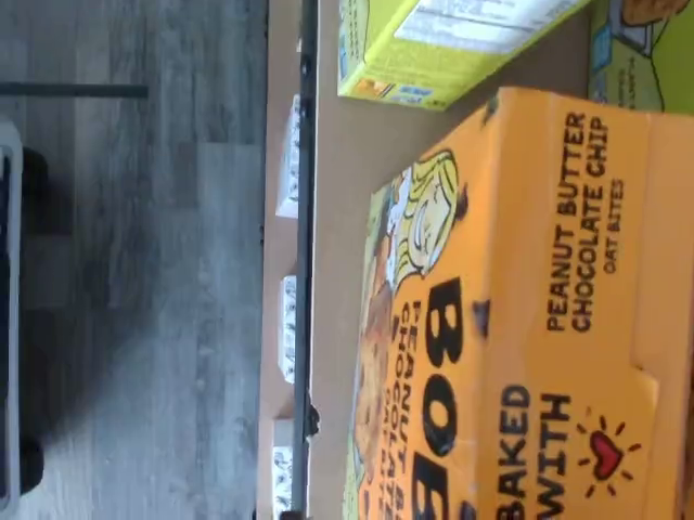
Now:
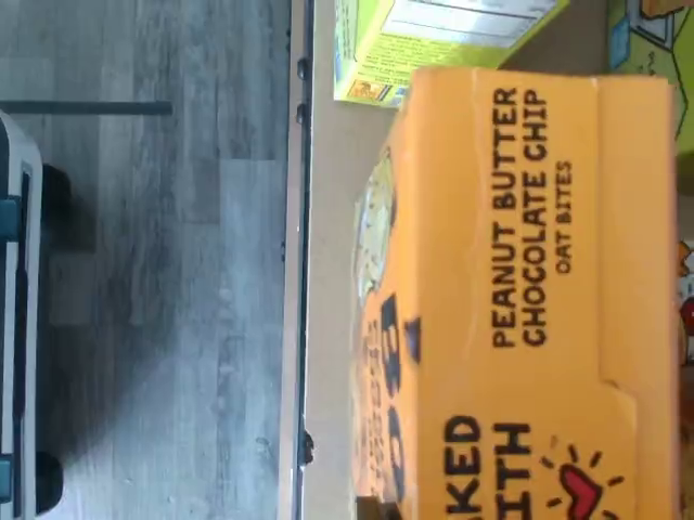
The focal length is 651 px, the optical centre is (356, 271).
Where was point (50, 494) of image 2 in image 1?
[30, 474]
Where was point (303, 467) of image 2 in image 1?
[308, 438]
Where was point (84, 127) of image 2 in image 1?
[59, 110]
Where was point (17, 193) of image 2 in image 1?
[0, 176]
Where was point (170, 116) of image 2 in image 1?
[147, 99]
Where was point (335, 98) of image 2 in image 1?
[339, 93]
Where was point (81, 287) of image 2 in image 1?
[58, 270]
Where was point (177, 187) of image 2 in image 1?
[154, 171]
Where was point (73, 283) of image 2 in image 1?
[49, 266]
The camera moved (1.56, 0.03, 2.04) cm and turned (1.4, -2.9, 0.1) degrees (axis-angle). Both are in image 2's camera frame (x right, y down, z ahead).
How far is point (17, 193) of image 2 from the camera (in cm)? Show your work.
In image 1: (0, 176)
Lens distortion: small
With the camera's turn undone = (0, 176) rotated by (-1.4, 2.9, -0.1) degrees = (43, 195)
Shift in x = 43 - 17 = 26 px
Pixels from centre = 43 - 356 = -313 px
Depth = (focal length · move right - pixels from centre · move ahead) / shift = (651 · 1.56 - (-313) · 2.04) / 26 = (1015.56 - (-638.52)) / 26 = 1654.08 / 26 = 63.6 cm
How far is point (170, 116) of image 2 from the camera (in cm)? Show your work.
In image 1: (147, 99)
Lens distortion: small
With the camera's turn undone = (147, 99) rotated by (-1.4, 2.9, -0.1) degrees = (184, 119)
Shift in x = 184 - 170 = 14 px
Pixels from centre = 184 - 356 = -172 px
Depth = (focal length · move right - pixels from centre · move ahead) / shift = (651 · 1.56 - (-172) · 2.04) / 14 = (1015.56 - (-350.88)) / 14 = 1366.44 / 14 = 97.6 cm
